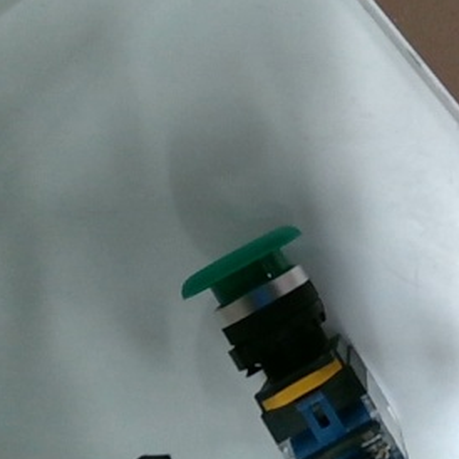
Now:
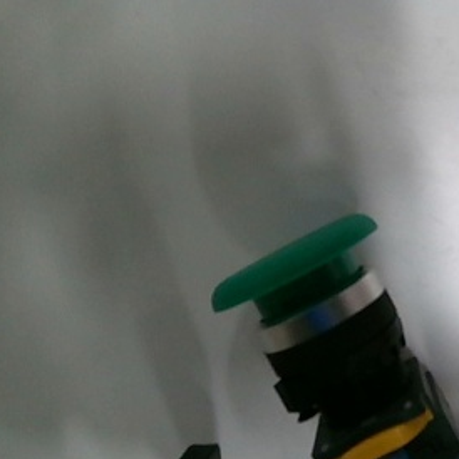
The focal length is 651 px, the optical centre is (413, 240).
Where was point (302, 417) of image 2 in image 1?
[249, 373]
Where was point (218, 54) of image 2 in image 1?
[188, 112]
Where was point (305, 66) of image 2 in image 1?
[253, 119]
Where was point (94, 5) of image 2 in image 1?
[96, 79]
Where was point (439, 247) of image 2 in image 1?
[357, 252]
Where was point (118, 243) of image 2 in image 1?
[113, 254]
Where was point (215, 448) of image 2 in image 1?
on the gripper
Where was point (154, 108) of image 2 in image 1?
[141, 153]
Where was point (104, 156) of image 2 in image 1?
[103, 189]
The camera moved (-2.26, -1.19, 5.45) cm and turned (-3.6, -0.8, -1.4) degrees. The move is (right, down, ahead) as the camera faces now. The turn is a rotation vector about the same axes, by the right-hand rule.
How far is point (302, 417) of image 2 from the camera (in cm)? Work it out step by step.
Same point in image 1: (249, 373)
Lens distortion: small
With the camera's turn undone = (249, 373) rotated by (3.6, 0.8, 1.4) degrees = (258, 327)
Parallax in y = 327 - 417 = -90 px
Pixels from centre = 327 - 240 = 87 px
Depth = (focal length × move down - pixels from centre × move ahead) / parallax = (651 × (-1.19) - 87 × 5.45) / (-90) = (-774.69 - 474.15) / (-90) = -1248.84 / (-90) = 13.9 cm
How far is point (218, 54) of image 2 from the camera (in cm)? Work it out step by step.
Same point in image 1: (188, 112)
Lens distortion: small
With the camera's turn undone = (188, 112) rotated by (3.6, 0.8, 1.4) degrees = (199, 64)
Parallax in x = 199 - 218 = -19 px
Pixels from centre = 199 - 413 = -214 px
Depth = (focal length × move right - pixels from centre × move ahead) / parallax = (651 × (-2.26) - (-214) × 5.45) / (-19) = (-1471.26 - (-1166.3)) / (-19) = -304.96 / (-19) = 16.1 cm
